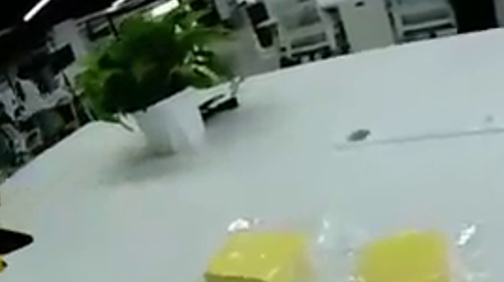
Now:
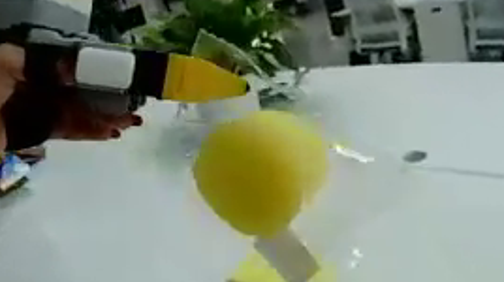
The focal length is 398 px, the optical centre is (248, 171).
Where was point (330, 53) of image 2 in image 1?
[259, 63]
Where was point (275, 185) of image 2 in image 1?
moved
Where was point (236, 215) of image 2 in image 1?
moved
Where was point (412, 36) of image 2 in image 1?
[339, 34]
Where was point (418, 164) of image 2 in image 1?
[364, 141]
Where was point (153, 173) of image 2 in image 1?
[109, 199]
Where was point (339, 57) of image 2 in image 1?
[269, 65]
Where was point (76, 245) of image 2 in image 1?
[46, 278]
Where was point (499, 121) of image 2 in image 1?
[435, 90]
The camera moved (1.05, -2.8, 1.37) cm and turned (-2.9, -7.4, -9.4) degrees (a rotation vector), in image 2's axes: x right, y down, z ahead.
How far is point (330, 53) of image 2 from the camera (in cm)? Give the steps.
Same point in image 1: (259, 63)
Lens distortion: too large to triangulate
Depth: about 470.0 cm
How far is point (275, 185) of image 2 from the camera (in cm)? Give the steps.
Same point in image 1: it moved, so can't triangulate
Depth: about 22.7 cm
